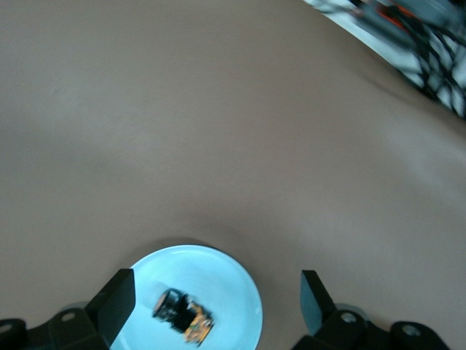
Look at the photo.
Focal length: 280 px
fingertip plane to the blue plate at [201, 271] ... 7.2 inches.
side offset the blue plate at [201, 271] ... 1.3 inches to the left.
